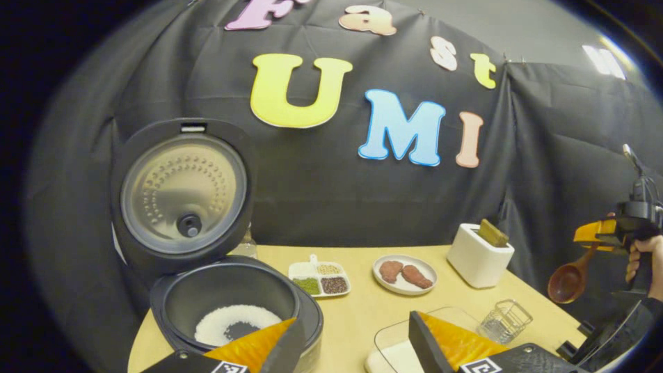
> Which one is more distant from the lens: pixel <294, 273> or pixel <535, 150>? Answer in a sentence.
Of pixel <294, 273> and pixel <535, 150>, the one farther from the camera is pixel <535, 150>.
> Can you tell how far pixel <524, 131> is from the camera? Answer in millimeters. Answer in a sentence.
The z-distance from the camera to pixel <524, 131> is 861 millimetres.
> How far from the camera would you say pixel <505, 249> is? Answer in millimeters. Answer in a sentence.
The camera's distance to pixel <505, 249> comes out to 505 millimetres.
